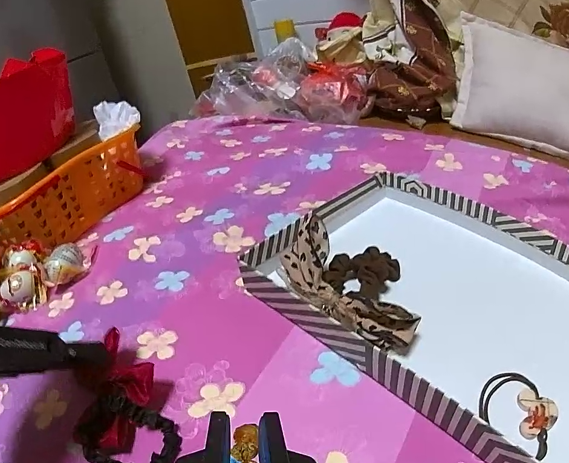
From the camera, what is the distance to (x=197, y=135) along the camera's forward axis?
0.783 metres

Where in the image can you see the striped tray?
(414,390)

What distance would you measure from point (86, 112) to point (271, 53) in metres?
0.710

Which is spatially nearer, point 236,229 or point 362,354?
point 362,354

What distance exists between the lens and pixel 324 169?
554 millimetres

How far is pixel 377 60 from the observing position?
2.822 feet

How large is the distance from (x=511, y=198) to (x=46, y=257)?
24.26 inches

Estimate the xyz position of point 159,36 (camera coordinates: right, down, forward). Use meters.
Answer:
(-0.479, -0.868, 1.385)

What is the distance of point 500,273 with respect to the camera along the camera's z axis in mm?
313

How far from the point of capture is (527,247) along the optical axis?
12.71 inches

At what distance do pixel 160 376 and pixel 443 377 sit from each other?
217mm

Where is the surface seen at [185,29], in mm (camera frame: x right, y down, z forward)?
(-349, -829, 1301)

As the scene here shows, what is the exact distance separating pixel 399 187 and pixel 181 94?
133.6cm

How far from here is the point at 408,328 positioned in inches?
9.76

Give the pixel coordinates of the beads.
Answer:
[245,448]

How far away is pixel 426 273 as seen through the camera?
32.7 centimetres

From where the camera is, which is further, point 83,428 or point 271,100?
point 271,100

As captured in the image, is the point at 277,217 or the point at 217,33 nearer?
the point at 277,217

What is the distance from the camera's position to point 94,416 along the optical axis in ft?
0.764
